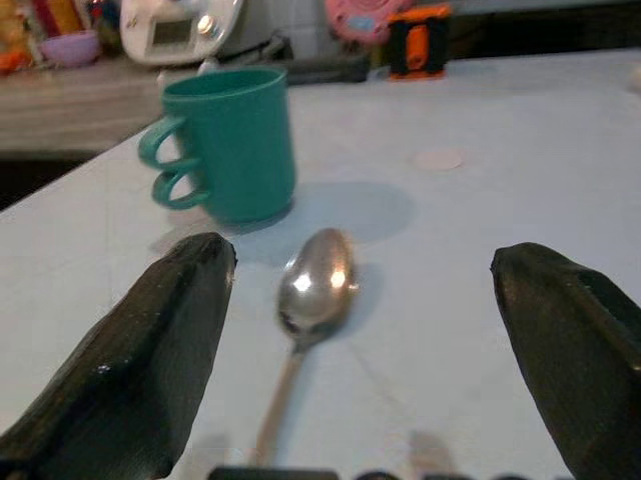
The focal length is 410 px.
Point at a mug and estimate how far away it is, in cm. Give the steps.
Position in the image: (225, 119)
Endpoints: (139, 155), (291, 140)
Size in the image = √((291 - 139)² + (155 - 140)²) = 153 px
Actual size ≈ 9.2 cm
Distance = focal length × actual size / size in the image = 410 × 9.2 / 153 = 24.7 cm
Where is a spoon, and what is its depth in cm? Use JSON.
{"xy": [316, 289], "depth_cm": 20.4}
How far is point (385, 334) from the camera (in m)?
0.197
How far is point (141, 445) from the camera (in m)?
0.062
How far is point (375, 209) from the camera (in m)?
0.291
